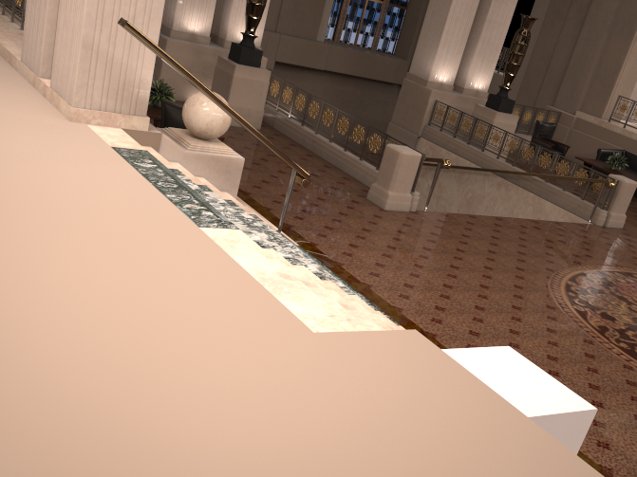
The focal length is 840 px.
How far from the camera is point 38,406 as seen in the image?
3.31 m

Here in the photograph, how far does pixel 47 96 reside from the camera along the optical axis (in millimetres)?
8234

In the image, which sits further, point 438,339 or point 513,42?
point 513,42

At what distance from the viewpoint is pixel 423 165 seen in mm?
17634

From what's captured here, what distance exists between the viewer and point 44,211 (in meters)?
5.40

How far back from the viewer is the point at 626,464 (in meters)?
6.26

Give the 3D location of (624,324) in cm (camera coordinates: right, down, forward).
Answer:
(352, 99, 958)

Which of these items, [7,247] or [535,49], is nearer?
[7,247]

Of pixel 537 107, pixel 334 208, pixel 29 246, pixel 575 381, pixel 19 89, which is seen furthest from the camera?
pixel 537 107

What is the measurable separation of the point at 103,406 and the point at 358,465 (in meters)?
1.10

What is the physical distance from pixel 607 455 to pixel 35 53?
6524mm

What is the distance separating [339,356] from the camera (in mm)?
4481

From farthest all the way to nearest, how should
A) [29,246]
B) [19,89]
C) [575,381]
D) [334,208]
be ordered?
[334,208] → [19,89] → [575,381] → [29,246]

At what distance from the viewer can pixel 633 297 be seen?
10766 mm

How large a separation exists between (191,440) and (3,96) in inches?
220

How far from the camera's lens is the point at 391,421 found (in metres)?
3.93

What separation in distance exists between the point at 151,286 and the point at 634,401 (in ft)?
16.0

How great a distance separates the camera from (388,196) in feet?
38.0

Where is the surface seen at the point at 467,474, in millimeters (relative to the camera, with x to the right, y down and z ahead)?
(669, 1053, 3638)

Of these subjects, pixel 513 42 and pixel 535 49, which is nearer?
pixel 513 42

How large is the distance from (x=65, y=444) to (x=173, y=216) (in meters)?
3.00

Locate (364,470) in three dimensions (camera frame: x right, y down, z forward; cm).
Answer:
(19, 98, 346)

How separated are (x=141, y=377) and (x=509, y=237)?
8985 mm
